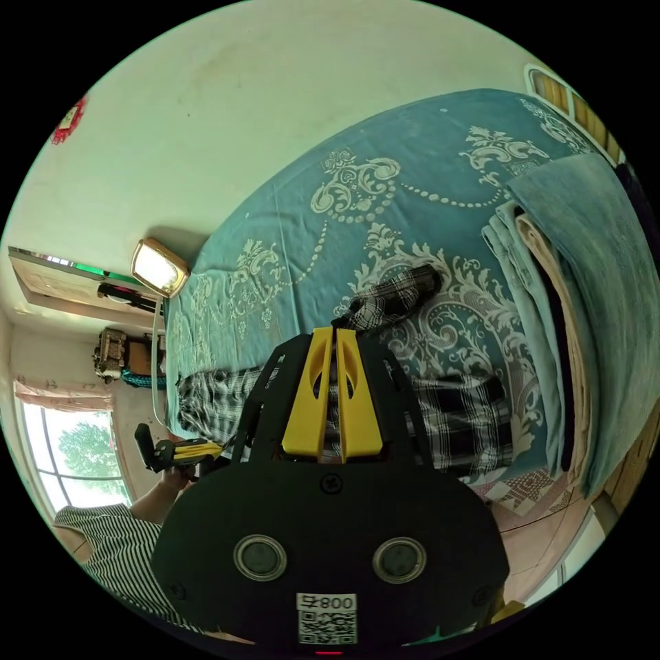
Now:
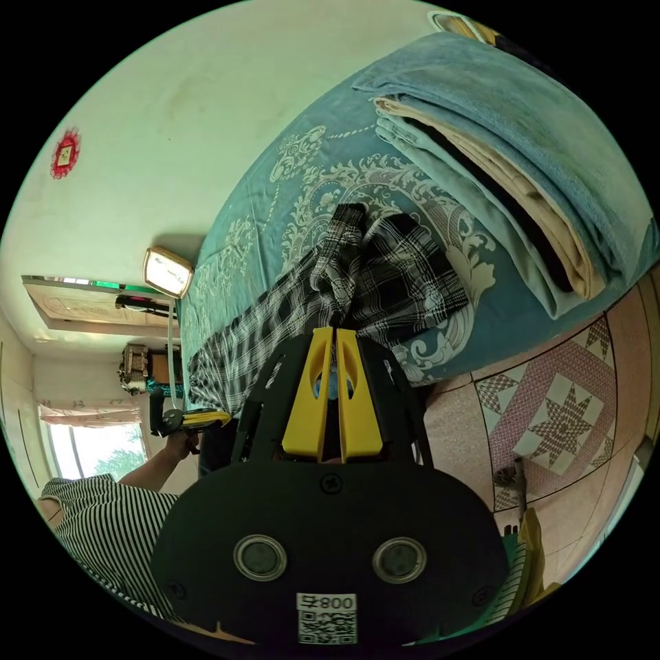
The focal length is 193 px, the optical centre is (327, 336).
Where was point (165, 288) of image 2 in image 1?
[153, 284]
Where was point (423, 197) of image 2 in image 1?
[512, 354]
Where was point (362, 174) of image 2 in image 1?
[457, 285]
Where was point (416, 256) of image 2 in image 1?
[490, 423]
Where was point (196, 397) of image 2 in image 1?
[188, 424]
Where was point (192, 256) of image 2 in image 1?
[189, 256]
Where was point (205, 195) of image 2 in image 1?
[217, 192]
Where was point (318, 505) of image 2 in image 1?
on the gripper
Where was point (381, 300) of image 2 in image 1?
[449, 447]
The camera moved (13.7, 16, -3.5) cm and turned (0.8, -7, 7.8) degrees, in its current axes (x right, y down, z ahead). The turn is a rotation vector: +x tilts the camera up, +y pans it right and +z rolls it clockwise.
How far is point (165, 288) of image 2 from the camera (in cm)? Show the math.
In image 1: (153, 284)
Lens distortion: too large to triangulate
Estimated depth: about 99.4 cm
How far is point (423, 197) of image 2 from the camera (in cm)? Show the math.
In image 1: (512, 354)
Lens distortion: too large to triangulate
Estimated depth: about 18.2 cm
